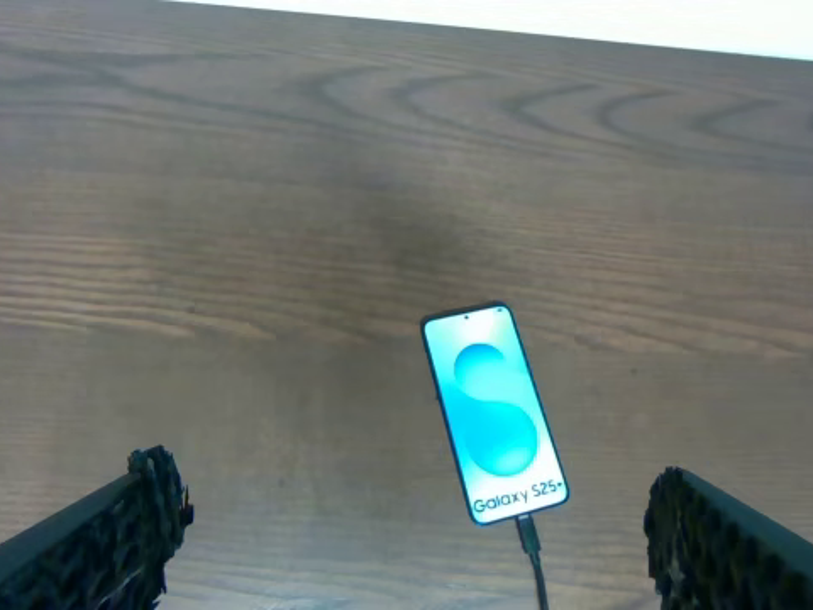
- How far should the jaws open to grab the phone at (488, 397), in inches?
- 2.9 inches.
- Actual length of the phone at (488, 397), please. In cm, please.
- 16.1 centimeters.
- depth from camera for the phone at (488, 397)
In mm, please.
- 422 millimeters.
